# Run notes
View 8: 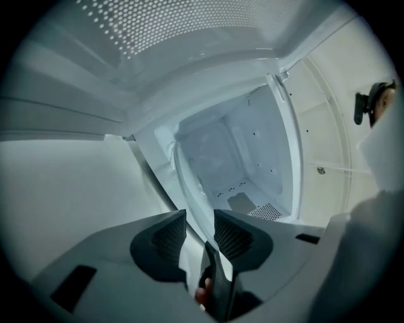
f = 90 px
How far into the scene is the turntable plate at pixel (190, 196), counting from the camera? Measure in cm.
13.5
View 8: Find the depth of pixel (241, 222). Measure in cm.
6.2
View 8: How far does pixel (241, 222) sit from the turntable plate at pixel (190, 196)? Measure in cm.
8.7
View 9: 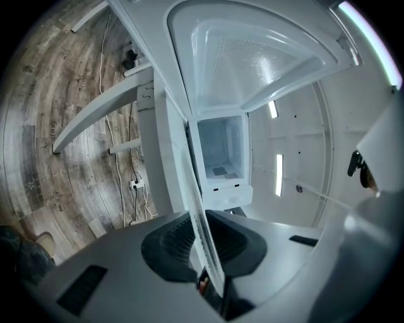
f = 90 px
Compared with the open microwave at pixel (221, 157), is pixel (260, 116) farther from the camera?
yes
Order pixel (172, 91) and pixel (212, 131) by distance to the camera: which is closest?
pixel (172, 91)
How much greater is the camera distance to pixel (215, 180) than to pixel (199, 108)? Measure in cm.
20.6
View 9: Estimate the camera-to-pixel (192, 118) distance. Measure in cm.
31.7
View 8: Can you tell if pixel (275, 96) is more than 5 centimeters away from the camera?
yes
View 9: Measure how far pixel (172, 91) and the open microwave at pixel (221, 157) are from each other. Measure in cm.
55.0
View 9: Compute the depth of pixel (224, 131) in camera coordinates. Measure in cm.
57.9
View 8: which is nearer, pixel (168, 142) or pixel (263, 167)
pixel (168, 142)
